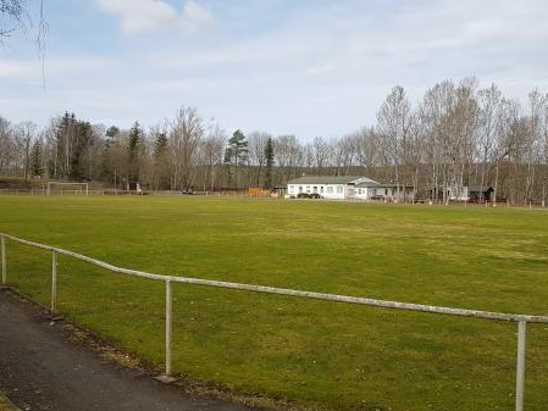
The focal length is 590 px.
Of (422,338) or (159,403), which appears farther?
(422,338)

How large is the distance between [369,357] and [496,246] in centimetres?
1813

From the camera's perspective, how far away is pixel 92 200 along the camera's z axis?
2797 inches

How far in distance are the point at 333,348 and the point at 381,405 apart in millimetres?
2456

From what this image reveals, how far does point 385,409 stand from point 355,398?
414 mm

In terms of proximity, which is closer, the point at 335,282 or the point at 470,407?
the point at 470,407

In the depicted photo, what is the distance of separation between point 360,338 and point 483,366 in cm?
194

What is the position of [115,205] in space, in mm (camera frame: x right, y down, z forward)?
(-15941, 5, 58582)

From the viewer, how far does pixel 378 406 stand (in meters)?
6.21

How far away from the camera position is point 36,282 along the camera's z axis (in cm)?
1331

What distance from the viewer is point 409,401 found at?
6.44 meters

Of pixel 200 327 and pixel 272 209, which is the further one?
pixel 272 209

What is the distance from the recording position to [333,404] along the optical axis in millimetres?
6186

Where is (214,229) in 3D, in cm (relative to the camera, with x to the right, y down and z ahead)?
(-307, 125, 3013)

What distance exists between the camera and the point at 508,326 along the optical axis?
34.8 feet

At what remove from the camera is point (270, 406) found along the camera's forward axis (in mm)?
6010

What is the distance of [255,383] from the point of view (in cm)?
676

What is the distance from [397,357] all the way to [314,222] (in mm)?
29664

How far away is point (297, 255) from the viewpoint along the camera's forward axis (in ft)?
65.5

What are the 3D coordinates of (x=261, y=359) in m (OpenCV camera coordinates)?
(-0.17, 2.08, 8.00)

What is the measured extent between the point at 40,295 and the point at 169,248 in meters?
9.47

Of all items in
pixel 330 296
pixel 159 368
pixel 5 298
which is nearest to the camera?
pixel 330 296

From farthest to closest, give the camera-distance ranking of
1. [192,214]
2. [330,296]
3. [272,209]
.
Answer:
1. [272,209]
2. [192,214]
3. [330,296]
